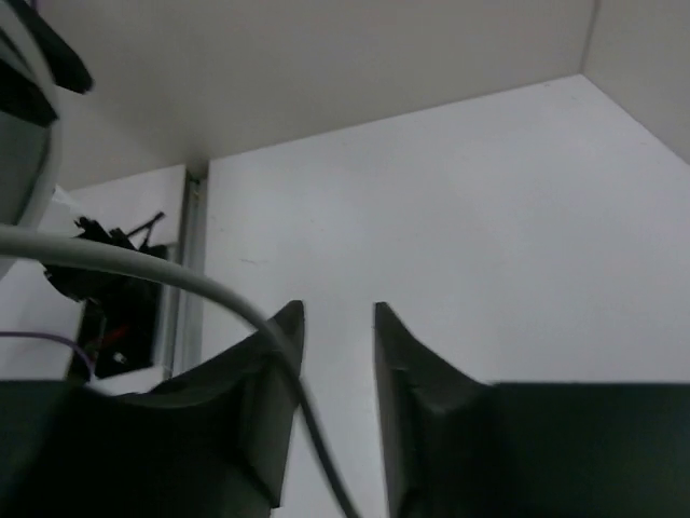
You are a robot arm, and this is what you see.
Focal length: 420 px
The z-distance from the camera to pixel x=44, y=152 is 144 mm.
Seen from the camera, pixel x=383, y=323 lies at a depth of 122 mm.
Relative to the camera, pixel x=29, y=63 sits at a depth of 125 mm.
